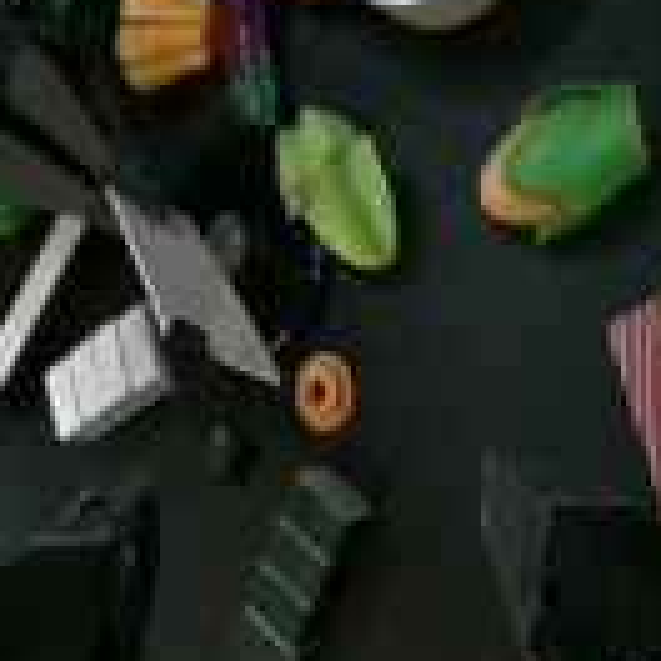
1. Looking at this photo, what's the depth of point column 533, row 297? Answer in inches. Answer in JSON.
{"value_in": 16.2}
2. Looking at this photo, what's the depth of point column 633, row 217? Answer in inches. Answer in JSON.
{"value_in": 15.4}
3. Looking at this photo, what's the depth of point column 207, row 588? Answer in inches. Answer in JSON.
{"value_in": 19.7}
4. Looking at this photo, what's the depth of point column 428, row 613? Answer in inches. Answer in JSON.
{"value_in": 16.9}
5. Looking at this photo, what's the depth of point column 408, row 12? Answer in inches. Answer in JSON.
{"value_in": 15.9}
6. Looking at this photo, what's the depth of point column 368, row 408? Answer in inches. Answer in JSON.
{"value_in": 17.8}
